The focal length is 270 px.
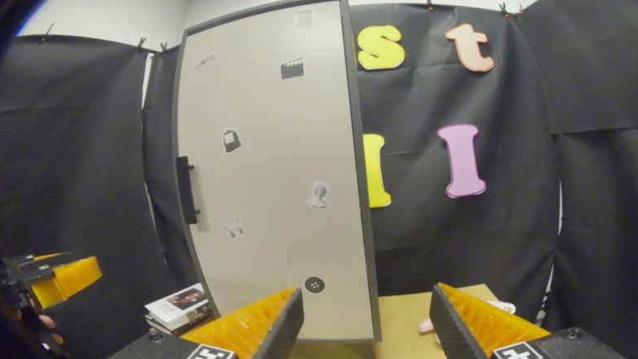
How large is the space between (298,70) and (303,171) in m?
0.22

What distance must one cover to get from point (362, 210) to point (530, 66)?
105.3 centimetres

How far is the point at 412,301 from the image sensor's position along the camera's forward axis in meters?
0.80

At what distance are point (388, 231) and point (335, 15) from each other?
2.757 feet

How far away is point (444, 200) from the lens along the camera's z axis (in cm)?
90.7

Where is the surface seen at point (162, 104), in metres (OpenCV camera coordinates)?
(-0.778, -0.414, 1.078)

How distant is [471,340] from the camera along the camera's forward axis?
0.197ft

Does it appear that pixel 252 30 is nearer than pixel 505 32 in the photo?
Yes

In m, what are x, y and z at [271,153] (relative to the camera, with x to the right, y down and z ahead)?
(-0.088, -0.054, 0.480)

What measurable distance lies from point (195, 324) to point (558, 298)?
148.1 centimetres

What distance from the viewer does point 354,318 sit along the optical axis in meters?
0.48

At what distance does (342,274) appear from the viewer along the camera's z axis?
0.47 m

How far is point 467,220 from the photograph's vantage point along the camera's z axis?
883 mm

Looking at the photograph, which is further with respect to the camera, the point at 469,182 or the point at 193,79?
the point at 469,182

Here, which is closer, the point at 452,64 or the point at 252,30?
the point at 252,30

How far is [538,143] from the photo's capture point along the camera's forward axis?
2.529ft

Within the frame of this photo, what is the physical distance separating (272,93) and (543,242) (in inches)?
46.19

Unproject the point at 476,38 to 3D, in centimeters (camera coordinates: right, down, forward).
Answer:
(64.4, -71.0, 83.2)

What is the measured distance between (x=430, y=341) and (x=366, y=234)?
1.461ft

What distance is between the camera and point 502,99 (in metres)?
0.81

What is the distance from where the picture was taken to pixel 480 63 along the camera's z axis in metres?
0.84
